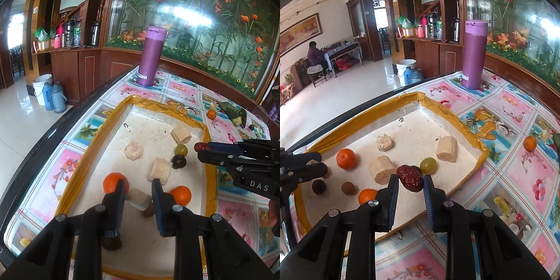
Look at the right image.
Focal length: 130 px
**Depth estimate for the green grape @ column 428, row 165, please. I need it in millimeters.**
186mm

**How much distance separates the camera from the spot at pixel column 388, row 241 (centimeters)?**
13.3cm

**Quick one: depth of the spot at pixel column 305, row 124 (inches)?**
59.8in

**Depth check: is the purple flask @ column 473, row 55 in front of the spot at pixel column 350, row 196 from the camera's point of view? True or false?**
false

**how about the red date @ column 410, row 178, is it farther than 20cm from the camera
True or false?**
false

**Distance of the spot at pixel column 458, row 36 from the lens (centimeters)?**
106.1cm

